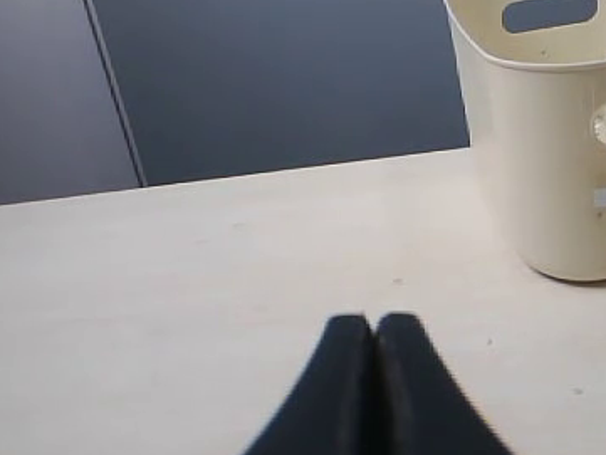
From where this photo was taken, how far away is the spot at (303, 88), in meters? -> 1.055
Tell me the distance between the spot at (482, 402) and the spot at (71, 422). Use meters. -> 0.231
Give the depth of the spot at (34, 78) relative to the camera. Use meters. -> 1.082
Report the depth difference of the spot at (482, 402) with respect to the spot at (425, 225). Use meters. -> -0.181
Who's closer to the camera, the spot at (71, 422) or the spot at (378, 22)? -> spot at (71, 422)
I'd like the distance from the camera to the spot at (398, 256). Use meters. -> 0.580
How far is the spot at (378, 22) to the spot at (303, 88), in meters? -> 0.129
